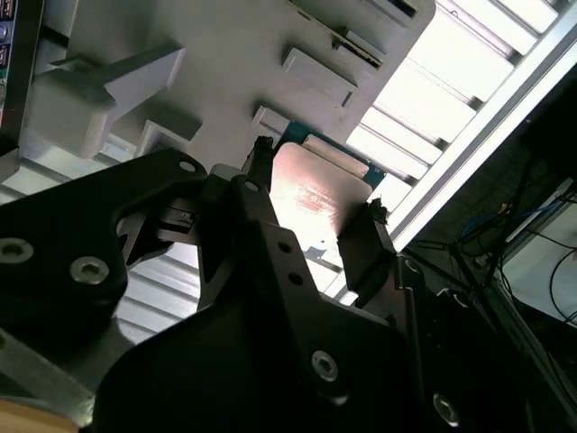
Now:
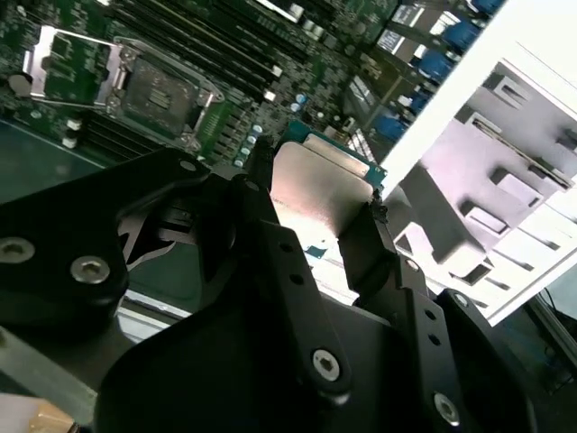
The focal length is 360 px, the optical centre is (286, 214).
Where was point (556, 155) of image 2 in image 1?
[368, 22]
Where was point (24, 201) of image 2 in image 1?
on the gripper
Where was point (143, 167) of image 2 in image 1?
on the gripper
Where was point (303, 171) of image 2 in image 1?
moved
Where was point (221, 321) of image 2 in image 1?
on the gripper
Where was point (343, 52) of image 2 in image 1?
out of view
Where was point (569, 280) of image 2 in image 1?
[538, 271]
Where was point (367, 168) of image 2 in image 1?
moved
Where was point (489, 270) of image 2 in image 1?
hidden
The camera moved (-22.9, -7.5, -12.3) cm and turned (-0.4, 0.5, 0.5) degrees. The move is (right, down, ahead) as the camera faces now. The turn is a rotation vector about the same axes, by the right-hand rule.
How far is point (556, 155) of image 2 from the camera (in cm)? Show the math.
Same point in image 1: (368, 22)
Lens distortion: small
Corrected for the turn = (368, 22) rotated by (0.4, -0.5, -0.5) degrees = (363, 18)
Shift in x = 363 - 556 = -193 px
Pixels from centre = 363 - 286 = 77 px
Depth = (focal length · move right - pixels from centre · move ahead) / shift = (360 · (-22.9) - 77 · (-12.3)) / (-193) = (-8244 - (-947.1)) / (-193) = -7296.9 / (-193) = 37.8 cm
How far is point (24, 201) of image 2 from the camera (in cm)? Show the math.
Same point in image 1: it moves with the camera, so can't triangulate
Depth by eye ≈ 7.0 cm
